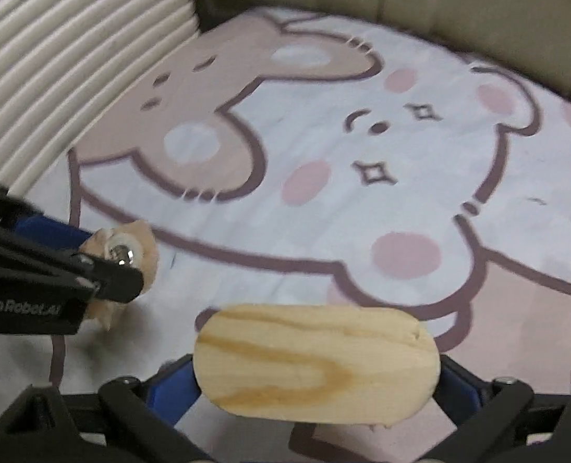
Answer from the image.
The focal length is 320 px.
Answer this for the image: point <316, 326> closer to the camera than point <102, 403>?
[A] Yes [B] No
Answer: B
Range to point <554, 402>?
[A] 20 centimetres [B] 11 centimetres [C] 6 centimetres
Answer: C
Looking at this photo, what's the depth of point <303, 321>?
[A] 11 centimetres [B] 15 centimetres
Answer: A
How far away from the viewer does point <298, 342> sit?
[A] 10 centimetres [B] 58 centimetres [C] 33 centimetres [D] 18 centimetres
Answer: A
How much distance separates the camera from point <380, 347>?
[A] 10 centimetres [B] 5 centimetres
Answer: A
